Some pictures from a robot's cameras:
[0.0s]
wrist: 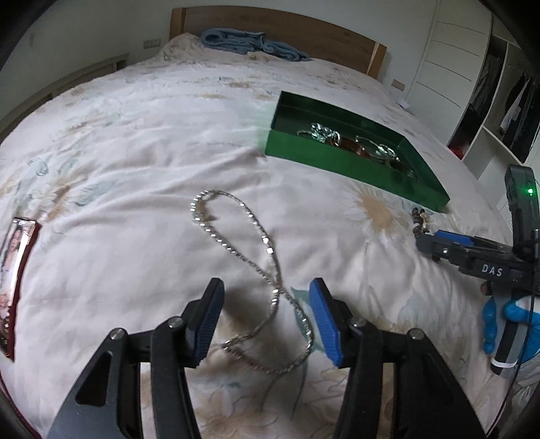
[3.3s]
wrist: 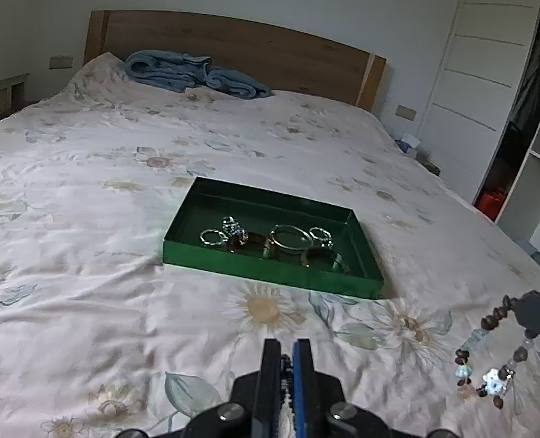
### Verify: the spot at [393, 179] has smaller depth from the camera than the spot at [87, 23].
yes

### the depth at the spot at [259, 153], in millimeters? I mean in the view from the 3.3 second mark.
approx. 902 mm

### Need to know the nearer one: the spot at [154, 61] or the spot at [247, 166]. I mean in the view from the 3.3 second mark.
the spot at [247, 166]

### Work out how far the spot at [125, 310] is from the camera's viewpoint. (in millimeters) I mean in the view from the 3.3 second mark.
approx. 316 mm

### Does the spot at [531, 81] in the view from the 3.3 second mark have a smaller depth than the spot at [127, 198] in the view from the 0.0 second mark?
no

